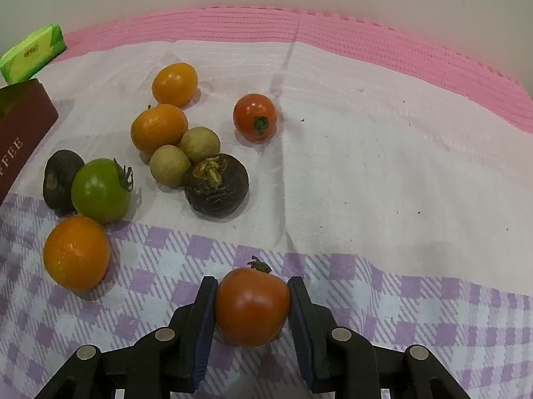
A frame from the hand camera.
From the camera's view, relative to the dark fruit at pixel (61, 168), the small red tomato at pixel (255, 118) is on the right.
The small red tomato at pixel (255, 118), as compared with the green tomato at pixel (102, 186), is found further to the right in the image.
In image terms, the vertical direction the green tomato at pixel (102, 186) must move to reach the small red tomato at pixel (255, 118) is up.
